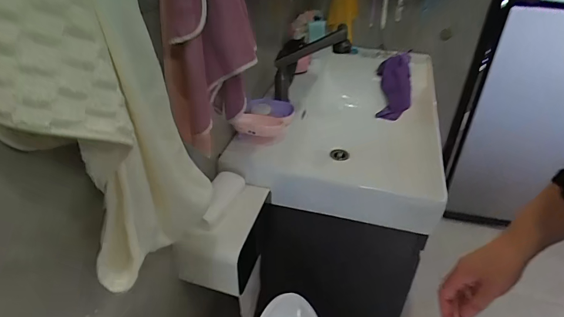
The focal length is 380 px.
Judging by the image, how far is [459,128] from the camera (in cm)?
157.1

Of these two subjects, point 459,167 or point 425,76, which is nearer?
point 425,76

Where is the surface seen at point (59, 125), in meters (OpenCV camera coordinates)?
(-0.184, -0.027, 0.311)

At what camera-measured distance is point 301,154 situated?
46.91 inches

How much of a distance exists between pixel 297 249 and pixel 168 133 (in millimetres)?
617

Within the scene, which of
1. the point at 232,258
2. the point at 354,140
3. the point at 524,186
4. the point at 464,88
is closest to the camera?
the point at 232,258

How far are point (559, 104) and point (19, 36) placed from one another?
186.0cm

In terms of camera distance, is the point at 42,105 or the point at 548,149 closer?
the point at 42,105

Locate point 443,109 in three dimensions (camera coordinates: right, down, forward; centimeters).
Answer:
(65.4, -19.8, 151.9)

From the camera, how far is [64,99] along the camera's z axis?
0.310 metres

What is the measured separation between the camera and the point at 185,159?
53.6 centimetres

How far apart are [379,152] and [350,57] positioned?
1.455ft

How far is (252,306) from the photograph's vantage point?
0.933m

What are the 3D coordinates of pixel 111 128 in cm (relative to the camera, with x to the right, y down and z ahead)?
(-15.4, -2.7, 34.1)

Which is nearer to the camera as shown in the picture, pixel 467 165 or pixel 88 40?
pixel 88 40

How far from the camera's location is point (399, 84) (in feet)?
4.488

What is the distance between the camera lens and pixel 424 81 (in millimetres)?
1408

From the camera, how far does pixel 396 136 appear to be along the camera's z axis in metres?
1.397

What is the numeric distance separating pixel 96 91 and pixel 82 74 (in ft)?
0.059

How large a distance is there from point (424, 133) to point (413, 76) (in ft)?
0.761

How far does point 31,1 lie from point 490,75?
4.977 ft

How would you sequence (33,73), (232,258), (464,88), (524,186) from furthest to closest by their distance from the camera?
(524,186)
(464,88)
(232,258)
(33,73)

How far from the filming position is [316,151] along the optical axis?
1240 millimetres
